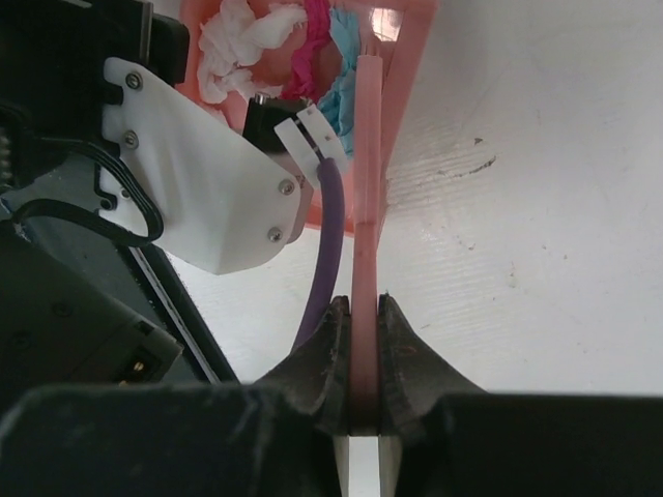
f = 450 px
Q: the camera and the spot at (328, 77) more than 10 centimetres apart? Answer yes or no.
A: yes
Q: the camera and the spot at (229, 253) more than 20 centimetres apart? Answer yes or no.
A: no
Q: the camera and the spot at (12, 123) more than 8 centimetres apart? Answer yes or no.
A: yes
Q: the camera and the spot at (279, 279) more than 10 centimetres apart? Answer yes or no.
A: yes
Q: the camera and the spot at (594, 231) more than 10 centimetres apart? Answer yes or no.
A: yes
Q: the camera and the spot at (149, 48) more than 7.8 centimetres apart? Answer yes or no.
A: yes
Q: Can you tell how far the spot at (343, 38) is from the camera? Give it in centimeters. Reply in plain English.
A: Approximately 23.9 centimetres.
